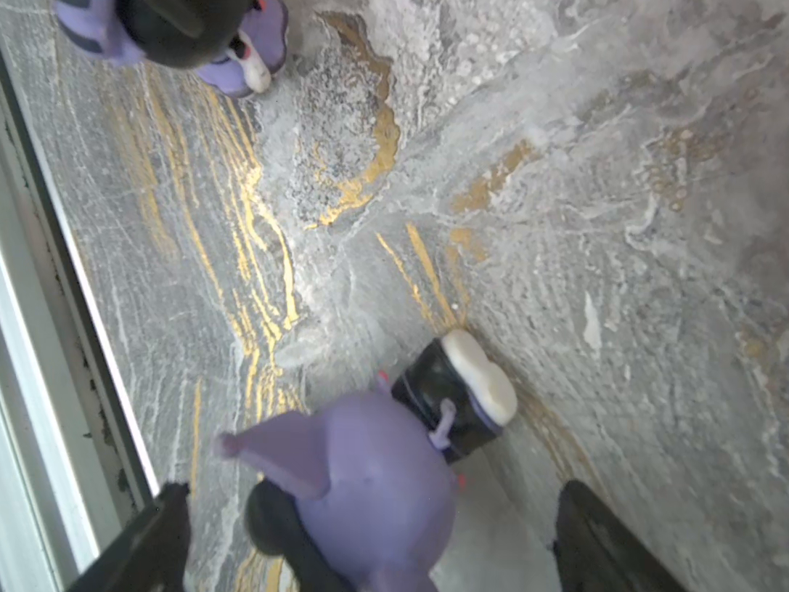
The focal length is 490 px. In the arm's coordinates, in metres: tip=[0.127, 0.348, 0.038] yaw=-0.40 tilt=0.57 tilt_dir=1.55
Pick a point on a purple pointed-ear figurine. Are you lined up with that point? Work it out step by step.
Purple pointed-ear figurine: pixel (350, 507)
Where the gripper would land: (381, 511)
Offset right in the picture ≈ -0.003 m
Offset up in the picture ≈ 0.005 m
Picture right, in the arm's axes = (cos(yaw), sin(yaw)) = (cos(-0.40), sin(-0.40)) = (0.921, -0.389)
Picture up, in the arm's axes = (-sin(yaw), cos(yaw)) = (0.389, 0.921)
Move = offset right × picture right + offset up × picture up = -0.003 × (0.921, -0.389) + 0.005 × (0.389, 0.921) = (-0.001, 0.006) m
Target = tip + move = (0.127, 0.348) + (-0.001, 0.006) = (0.126, 0.354) m
Distance to move = √((-0.001)² + 0.006²) = 0.006 m
Lined up (within 0.02 m)? 0.006 < 0.02, so yes
